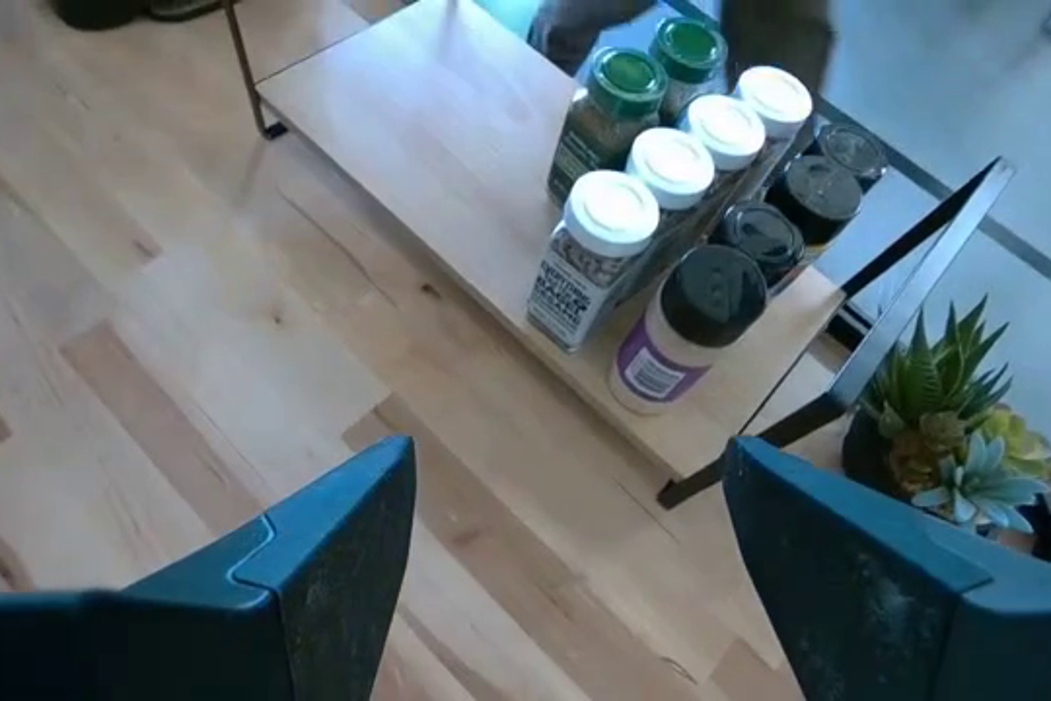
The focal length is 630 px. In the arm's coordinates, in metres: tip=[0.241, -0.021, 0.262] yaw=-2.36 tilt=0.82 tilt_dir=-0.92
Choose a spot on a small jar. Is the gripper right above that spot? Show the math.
Small jar: pixel (604, 232)
Going straight down, the gripper lands at: (464, 599)
Offset right in the image ≈ 0.050 m
Offset up in the image ≈ 0.149 m
Image right, in the arm's axes = (cos(yaw), sin(yaw)) = (cos(-2.36), sin(-2.36)) = (-0.710, -0.704)
Image up, in the arm's axes = (-sin(yaw), cos(yaw)) = (0.704, -0.710)
Move = offset right × image right + offset up × image up = 0.050 × (-0.710, -0.704) + 0.149 × (0.704, -0.710) = (0.069, -0.141) m
Target = tip + move = (0.241, -0.021) + (0.069, -0.141) = (0.310, -0.162) m
Length of the move = √(0.069² + (-0.141)²) = 0.157 m
Lined up (within 0.02 m)? 0.157 ≥ 0.02, so no
